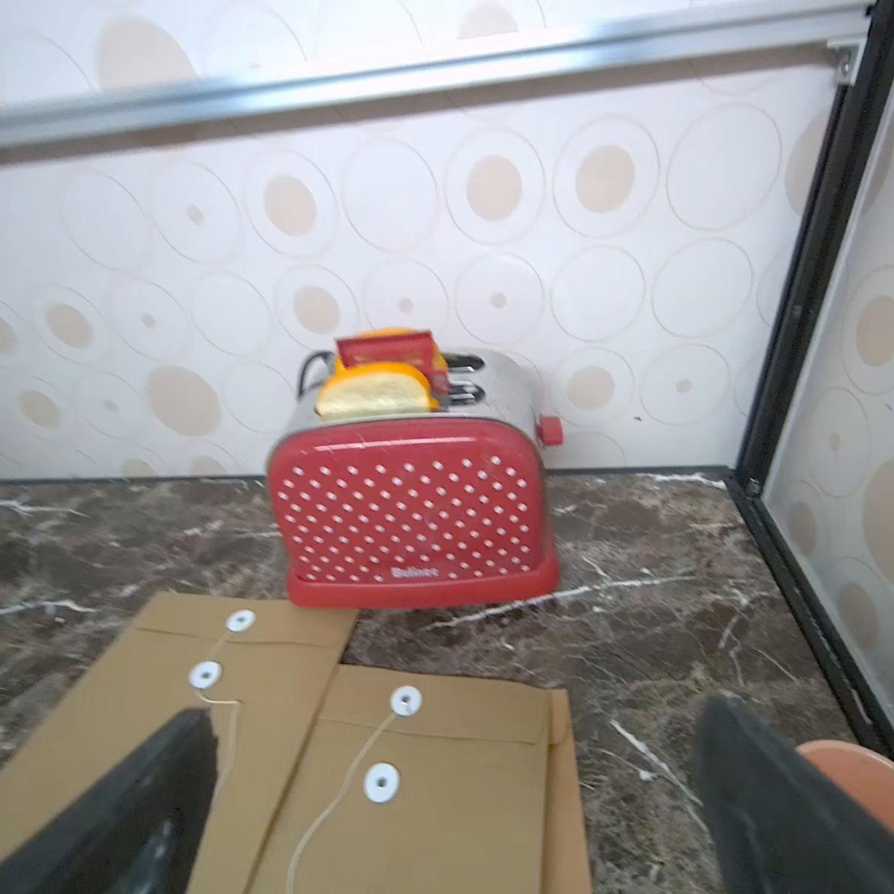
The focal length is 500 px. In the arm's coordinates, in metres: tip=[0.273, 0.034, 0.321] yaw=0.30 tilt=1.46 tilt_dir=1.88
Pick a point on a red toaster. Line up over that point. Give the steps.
Red toaster: pixel (409, 501)
Spot straight below the gripper: below the picture
Gap right in the picture ~ -0.058 m
Gap up in the picture ~ 0.282 m
Picture right, in the arm's axes = (cos(yaw), sin(yaw)) = (cos(0.30), sin(0.30)) = (0.955, 0.296)
Picture up, in the arm's axes = (-sin(yaw), cos(yaw)) = (-0.296, 0.955)
Move = gap right * picture right + gap up * picture up = -0.058 * (0.955, 0.296) + 0.282 * (-0.296, 0.955) = (-0.139, 0.252) m
Target = tip + move = (0.273, 0.034) + (-0.139, 0.252) = (0.134, 0.286) m
Length of the move = sqrt((-0.139)**2 + 0.252**2) = 0.288 m
Lined up before the move (within 0.02 m)? 0.288 >= 0.02, so no
